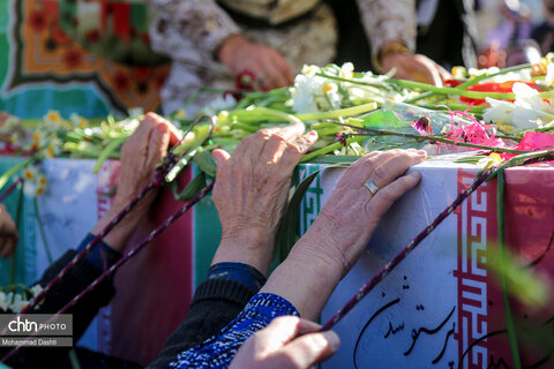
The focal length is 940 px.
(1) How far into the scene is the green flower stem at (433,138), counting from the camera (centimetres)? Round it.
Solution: Its depth is about 105 centimetres.
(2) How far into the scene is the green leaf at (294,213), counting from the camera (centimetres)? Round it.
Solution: Its depth is about 115 centimetres.
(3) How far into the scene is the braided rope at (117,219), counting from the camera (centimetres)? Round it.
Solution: Its depth is about 129 centimetres.
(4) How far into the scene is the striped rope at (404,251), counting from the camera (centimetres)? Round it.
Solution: Its depth is about 94 centimetres.
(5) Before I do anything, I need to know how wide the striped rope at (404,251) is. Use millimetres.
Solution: Looks like 7 millimetres.
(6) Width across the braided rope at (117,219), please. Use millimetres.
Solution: Around 7 millimetres, I'd say.
